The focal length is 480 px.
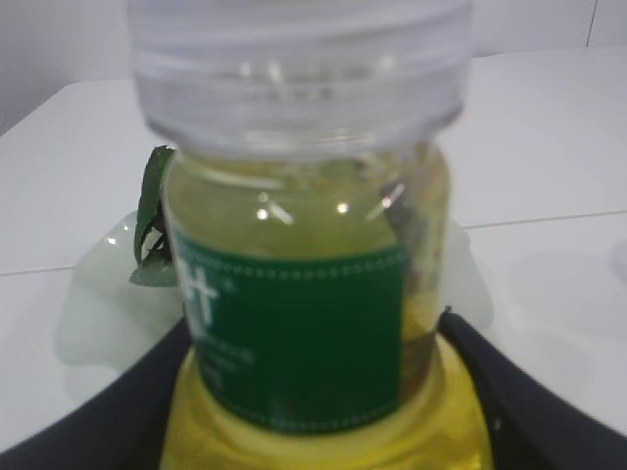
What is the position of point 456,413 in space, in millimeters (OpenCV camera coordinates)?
(29, 40, 101)

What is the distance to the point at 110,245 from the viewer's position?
28.2cm

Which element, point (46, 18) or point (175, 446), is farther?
point (46, 18)

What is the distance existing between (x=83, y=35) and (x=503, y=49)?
740mm

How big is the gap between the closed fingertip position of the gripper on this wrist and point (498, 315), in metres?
0.202

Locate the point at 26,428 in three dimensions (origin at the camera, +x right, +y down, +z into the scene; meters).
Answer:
(-0.140, 0.102, 0.237)

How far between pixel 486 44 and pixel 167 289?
32.84 inches

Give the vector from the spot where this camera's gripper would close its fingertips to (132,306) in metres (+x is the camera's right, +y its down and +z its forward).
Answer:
(-0.097, 0.014, 0.132)

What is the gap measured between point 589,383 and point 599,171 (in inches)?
10.75

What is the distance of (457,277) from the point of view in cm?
32.3

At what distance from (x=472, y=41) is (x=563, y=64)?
0.544 feet

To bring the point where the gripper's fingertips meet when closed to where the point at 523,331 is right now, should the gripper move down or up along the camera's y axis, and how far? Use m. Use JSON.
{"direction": "down", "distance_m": 0.032}

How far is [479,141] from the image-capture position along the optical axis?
53.0 centimetres

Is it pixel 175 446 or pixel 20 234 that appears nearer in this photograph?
pixel 175 446

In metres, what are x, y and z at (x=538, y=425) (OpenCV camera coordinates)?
(0.033, 0.030, 0.072)

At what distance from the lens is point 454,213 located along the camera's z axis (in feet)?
1.303

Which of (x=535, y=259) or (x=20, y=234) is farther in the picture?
(x=20, y=234)

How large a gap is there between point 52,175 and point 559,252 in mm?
476

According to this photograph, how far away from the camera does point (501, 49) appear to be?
904 millimetres

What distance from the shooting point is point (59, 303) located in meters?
0.320

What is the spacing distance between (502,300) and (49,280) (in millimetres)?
306

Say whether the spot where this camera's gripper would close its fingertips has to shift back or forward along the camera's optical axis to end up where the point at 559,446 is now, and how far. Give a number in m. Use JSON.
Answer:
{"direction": "back", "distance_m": 0.055}

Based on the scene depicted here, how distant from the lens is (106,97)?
0.749 metres

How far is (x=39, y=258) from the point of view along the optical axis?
368 mm

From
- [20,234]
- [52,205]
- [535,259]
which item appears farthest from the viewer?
[52,205]

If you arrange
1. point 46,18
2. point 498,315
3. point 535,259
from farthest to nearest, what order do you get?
point 46,18, point 535,259, point 498,315

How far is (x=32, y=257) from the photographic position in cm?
37.0
